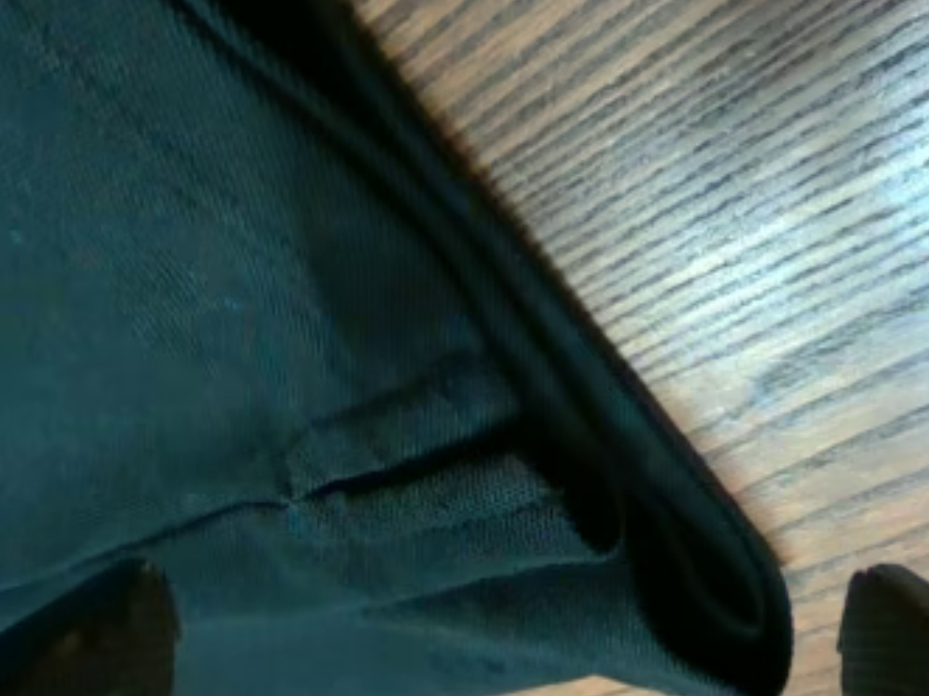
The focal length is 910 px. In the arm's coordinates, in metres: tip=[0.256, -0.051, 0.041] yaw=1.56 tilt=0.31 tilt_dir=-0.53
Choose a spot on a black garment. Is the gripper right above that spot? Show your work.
Black garment: at (85, 298)
Spot straight below the gripper: (560, 307)
Error right in the picture ~ -0.073 m
Error up in the picture ~ -0.004 m
Picture right, in the arm's axes = (cos(yaw), sin(yaw)) = (cos(1.56), sin(1.56)) = (0.011, 1.000)
Picture up, in the arm's axes = (-sin(yaw), cos(yaw)) = (-1.000, 0.011)
Move = error right * picture right + error up * picture up = -0.073 * (0.011, 1.000) + (-0.004) * (-1.000, 0.011) = (0.003, -0.073) m
Goal = tip + move = (0.256, -0.051) + (0.003, -0.073) = (0.259, -0.124) m
Distance to move = sqrt(0.003**2 + (-0.073)**2) = 0.073 m
Lined up (within 0.02 m)? 0.073 >= 0.02, so no
